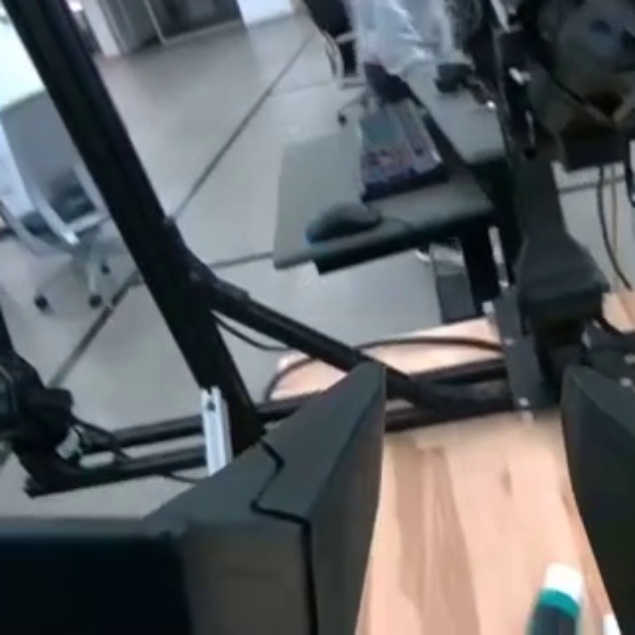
Q: Looking at this frame, should the TCP go left to align with the small teal bottle seen at x=568, y=594? Format: JSON
A: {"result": false}
Q: In the hand cam, gripper up or down to aim squarely at the small teal bottle seen at x=568, y=594? Format: JSON
A: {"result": "down"}
Q: Please tell me the depth of the small teal bottle seen at x=568, y=594 as seen from the camera. I need it in cm. Format: JSON
A: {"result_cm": 48.0}
